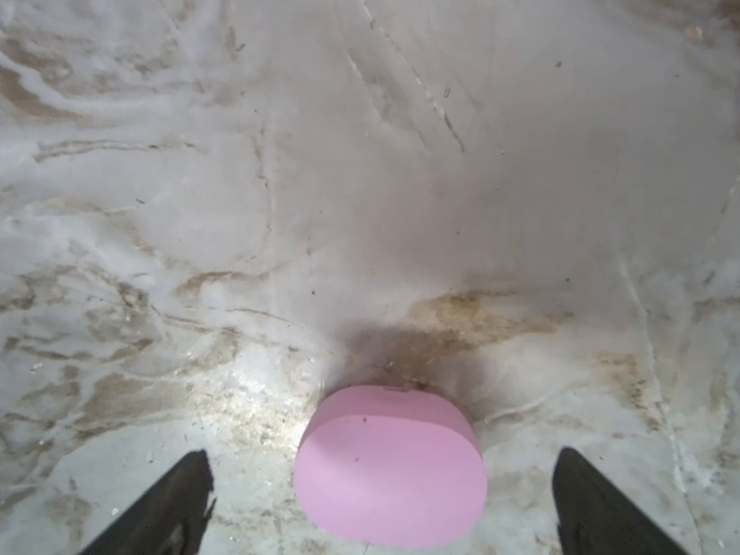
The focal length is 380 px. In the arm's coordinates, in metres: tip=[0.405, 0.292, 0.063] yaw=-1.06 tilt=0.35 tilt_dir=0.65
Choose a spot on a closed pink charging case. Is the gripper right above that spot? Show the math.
Closed pink charging case: pixel (391, 470)
Going straight down, the gripper lands at: (381, 427)
Error right in the picture ≈ 0.002 m
Error up in the picture ≈ -0.013 m
Picture right, in the arm's axes = (cos(yaw), sin(yaw)) = (cos(-1.06), sin(-1.06)) = (0.489, -0.872)
Picture up, in the arm's axes = (-sin(yaw), cos(yaw)) = (0.872, 0.489)
Move = error right × picture right + error up × picture up = 0.002 × (0.489, -0.872) + (-0.013) × (0.872, 0.489) = (-0.010, -0.008) m
New position = tip + move = (0.405, 0.292) + (-0.010, -0.008) = (0.395, 0.284) m
Distance to move = √((-0.010)² + (-0.008)²) = 0.013 m
Lined up (within 0.02 m)? 0.013 < 0.02, so yes
